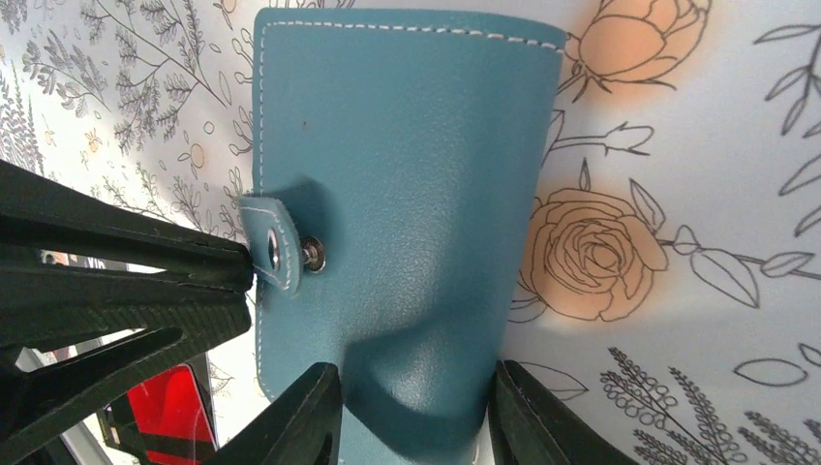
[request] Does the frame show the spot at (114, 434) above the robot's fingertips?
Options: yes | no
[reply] no
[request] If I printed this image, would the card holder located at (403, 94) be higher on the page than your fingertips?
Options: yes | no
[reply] yes
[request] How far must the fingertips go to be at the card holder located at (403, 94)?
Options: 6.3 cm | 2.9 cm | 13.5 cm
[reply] 6.3 cm
